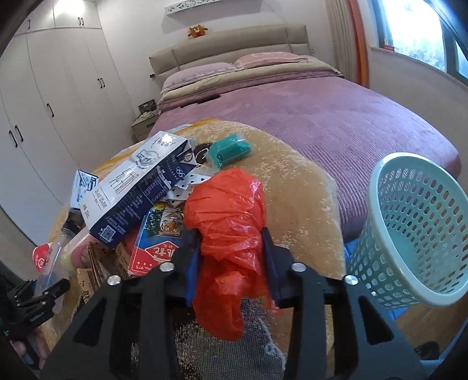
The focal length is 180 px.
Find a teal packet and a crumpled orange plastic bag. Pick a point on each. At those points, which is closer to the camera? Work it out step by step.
Teal packet: at (230, 150), depth ≈ 23.4 cm
Crumpled orange plastic bag: at (228, 228), depth ≈ 9.9 cm
Comparison: 9.9 < 23.4
Answer: crumpled orange plastic bag
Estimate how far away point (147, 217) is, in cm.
15.8
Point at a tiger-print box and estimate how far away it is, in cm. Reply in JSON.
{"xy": [161, 233], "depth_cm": 14.8}
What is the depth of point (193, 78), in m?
1.33
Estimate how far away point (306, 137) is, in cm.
59.9
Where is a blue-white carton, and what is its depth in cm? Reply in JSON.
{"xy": [134, 190], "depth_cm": 14.4}
